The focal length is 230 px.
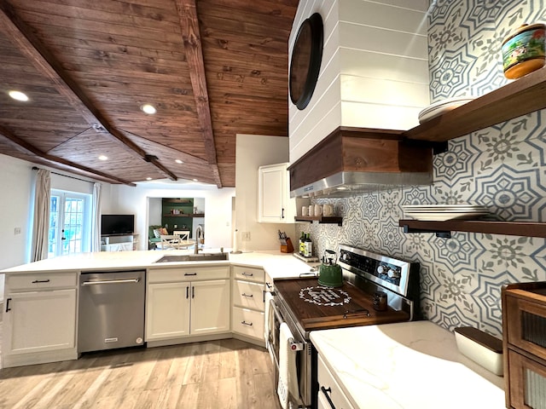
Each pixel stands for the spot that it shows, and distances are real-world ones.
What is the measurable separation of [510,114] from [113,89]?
3172 mm

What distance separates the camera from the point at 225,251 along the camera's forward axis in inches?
125

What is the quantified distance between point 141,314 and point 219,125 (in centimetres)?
245

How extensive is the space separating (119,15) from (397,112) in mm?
2036

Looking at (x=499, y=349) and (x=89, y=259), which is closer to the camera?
(x=499, y=349)

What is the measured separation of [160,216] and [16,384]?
8.04m

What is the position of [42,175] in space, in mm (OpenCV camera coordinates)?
(-4477, -571, 4535)

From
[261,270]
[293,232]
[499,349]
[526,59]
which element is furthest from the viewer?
[293,232]

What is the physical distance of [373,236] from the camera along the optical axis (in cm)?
155

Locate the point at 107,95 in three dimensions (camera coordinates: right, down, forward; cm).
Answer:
(-183, -122, 260)

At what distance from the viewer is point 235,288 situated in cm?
253

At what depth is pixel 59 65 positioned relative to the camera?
2.13m

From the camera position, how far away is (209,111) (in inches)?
108

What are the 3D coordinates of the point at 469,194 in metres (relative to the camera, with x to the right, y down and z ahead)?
(0.79, -0.04, 0.94)

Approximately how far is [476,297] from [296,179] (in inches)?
46.8

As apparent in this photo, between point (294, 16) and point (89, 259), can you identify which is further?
point (89, 259)

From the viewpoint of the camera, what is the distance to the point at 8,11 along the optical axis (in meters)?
1.60

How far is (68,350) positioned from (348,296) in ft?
8.71

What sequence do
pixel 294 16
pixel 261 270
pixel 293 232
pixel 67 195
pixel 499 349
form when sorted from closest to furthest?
pixel 499 349 → pixel 294 16 → pixel 261 270 → pixel 293 232 → pixel 67 195

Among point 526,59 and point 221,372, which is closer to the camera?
point 526,59

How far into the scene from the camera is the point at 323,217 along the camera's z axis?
1989mm

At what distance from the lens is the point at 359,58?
110 centimetres

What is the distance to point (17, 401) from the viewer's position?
1741 millimetres
